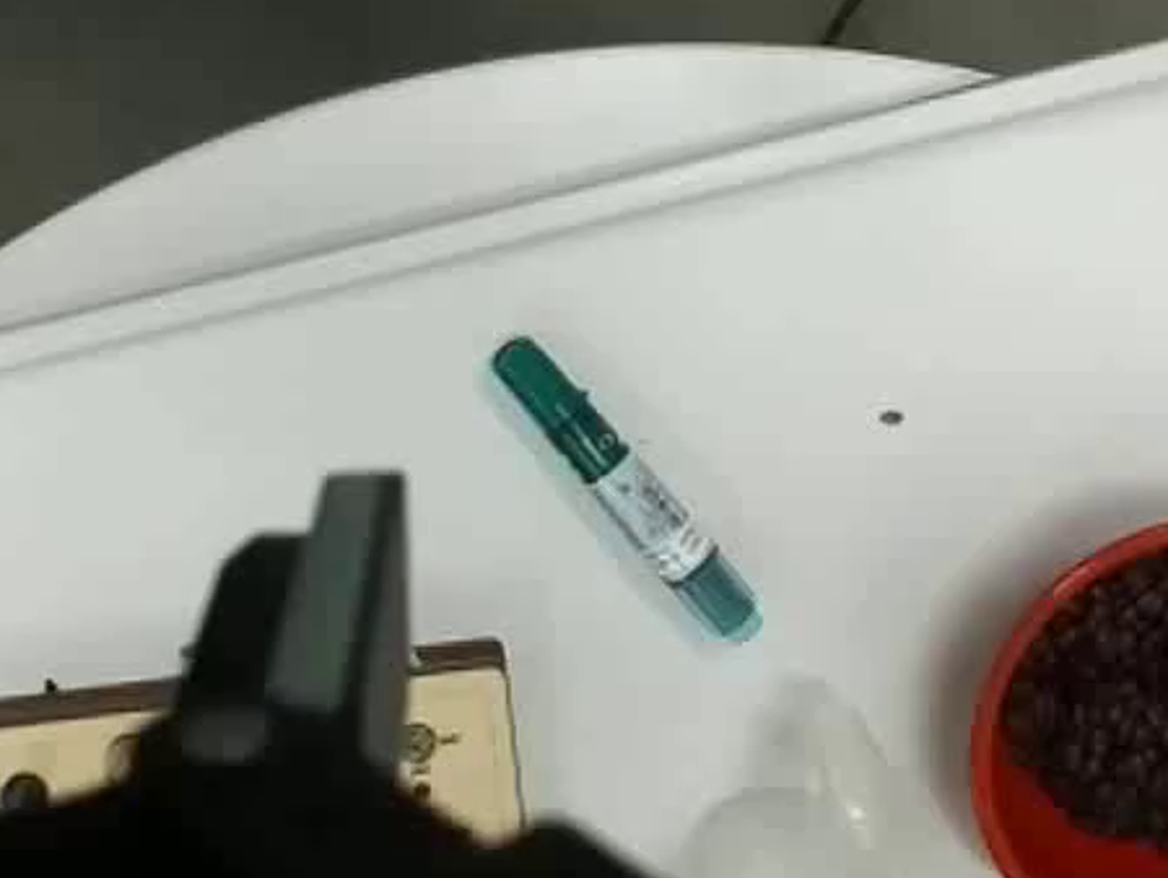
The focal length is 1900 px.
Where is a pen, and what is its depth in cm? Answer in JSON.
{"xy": [676, 554], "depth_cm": 66.6}
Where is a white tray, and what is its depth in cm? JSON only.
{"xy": [1127, 261], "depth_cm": 67.4}
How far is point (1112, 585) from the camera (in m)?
0.695
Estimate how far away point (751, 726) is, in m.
0.706
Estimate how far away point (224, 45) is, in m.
1.442
